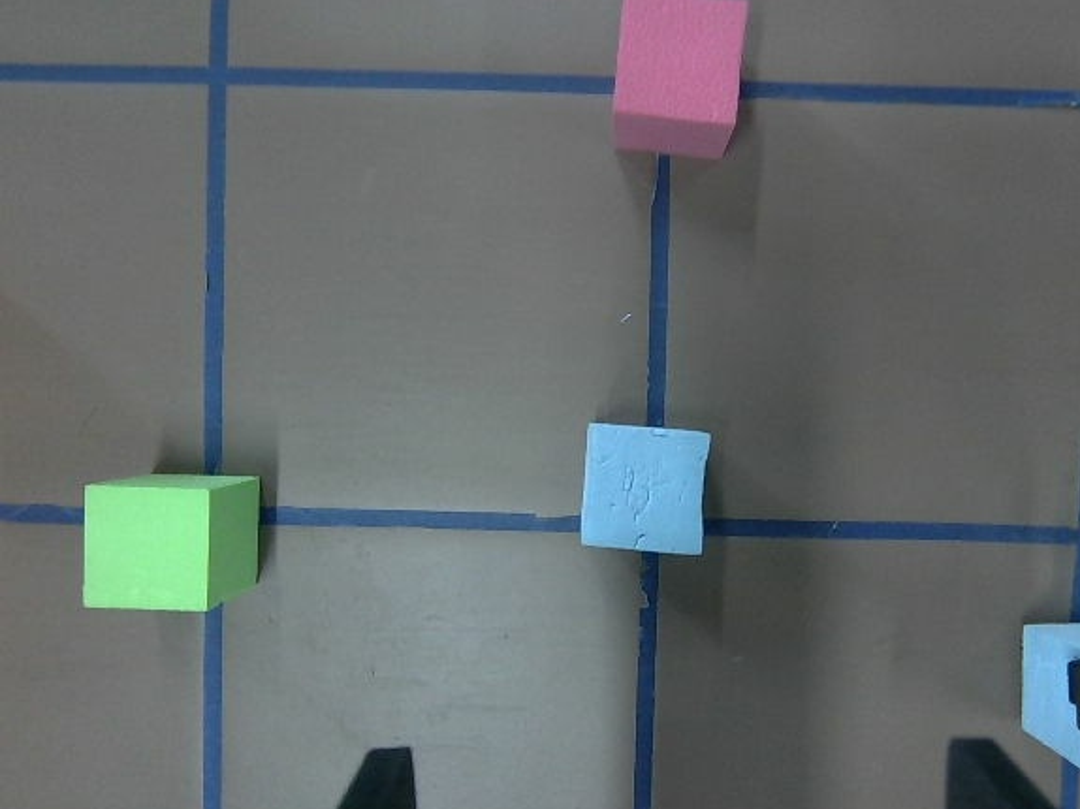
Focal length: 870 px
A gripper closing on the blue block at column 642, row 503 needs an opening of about 5.6 cm.
